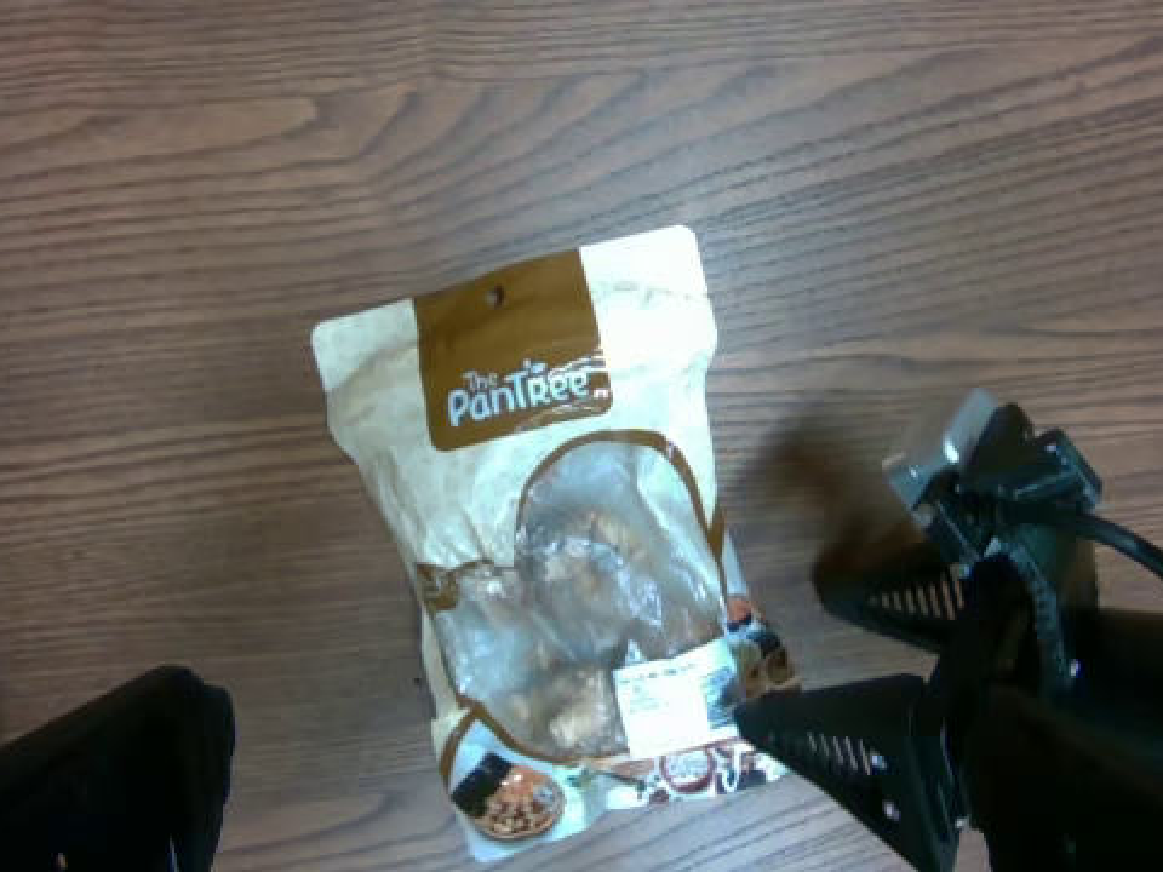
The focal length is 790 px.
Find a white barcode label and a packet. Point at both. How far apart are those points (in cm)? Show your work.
White barcode label: at (674, 691), depth ≈ 30.1 cm
Packet: at (519, 420), depth ≈ 29.1 cm
Difference in the image plane ≈ 11.9 cm
Depth difference = 30.1 - 29.1 = 1.0 cm
Total distance = √(difference in the image plane² + depth difference²) = √(11.9² + 1.0²) = 11.9 cm
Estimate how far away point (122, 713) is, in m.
0.080
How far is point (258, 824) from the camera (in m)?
0.327
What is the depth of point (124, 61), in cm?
30.0
